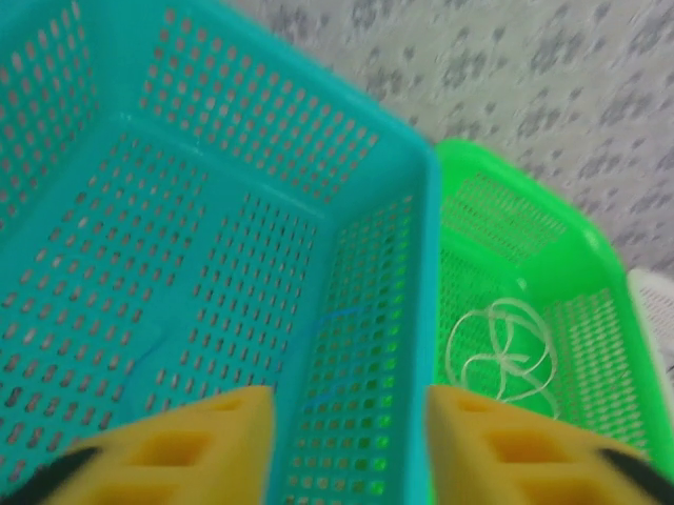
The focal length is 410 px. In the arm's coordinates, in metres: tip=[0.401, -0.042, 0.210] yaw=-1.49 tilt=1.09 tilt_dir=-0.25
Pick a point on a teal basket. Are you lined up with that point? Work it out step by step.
Teal basket: at (218, 216)
Where the gripper would land if lowered vertically: (174, 463)
Gap right in the picture ≈ -0.003 m
Gap up in the picture ≈ 0.169 m
Picture right, in the arm's axes = (cos(yaw), sin(yaw)) = (cos(-1.49), sin(-1.49)) = (0.081, -0.997)
Picture up, in the arm's axes = (-sin(yaw), cos(yaw)) = (0.997, 0.081)
Move = gap right × picture right + gap up × picture up = -0.003 × (0.081, -0.997) + 0.169 × (0.997, 0.081) = (0.168, 0.017) m
Target = tip + move = (0.401, -0.042) + (0.168, 0.017) = (0.569, -0.025) m
Length of the move = √(0.168² + 0.017²) = 0.169 m
Lined up (within 0.02 m)? 0.169 ≥ 0.02, so no
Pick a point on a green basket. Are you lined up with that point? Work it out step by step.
Green basket: at (518, 249)
Where the gripper would land if lowered vertically: (174, 463)
Gap right in the picture ≈ 0.310 m
Gap up in the picture ≈ 0.221 m
Picture right, in the arm's axes = (cos(yaw), sin(yaw)) = (cos(-1.49), sin(-1.49)) = (0.081, -0.997)
Picture up, in the arm's axes = (-sin(yaw), cos(yaw)) = (0.997, 0.081)
Move = gap right × picture right + gap up × picture up = 0.310 × (0.081, -0.997) + 0.221 × (0.997, 0.081) = (0.245, -0.291) m
Target = tip + move = (0.401, -0.042) + (0.245, -0.291) = (0.646, -0.333) m
Length of the move = √(0.245² + (-0.291)²) = 0.380 m
Lined up (within 0.02 m)? 0.380 ≥ 0.02, so no
